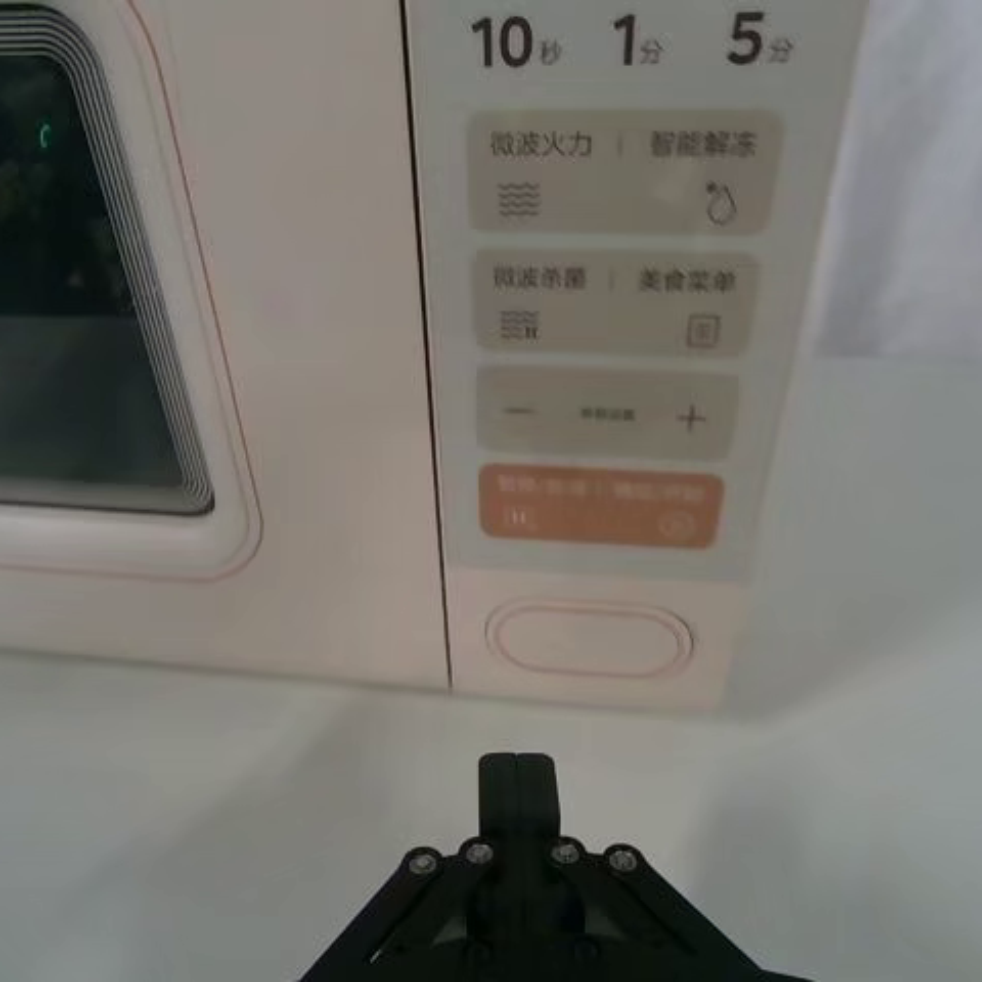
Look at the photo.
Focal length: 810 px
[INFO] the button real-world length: 2.2 inches
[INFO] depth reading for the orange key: 7.8 inches
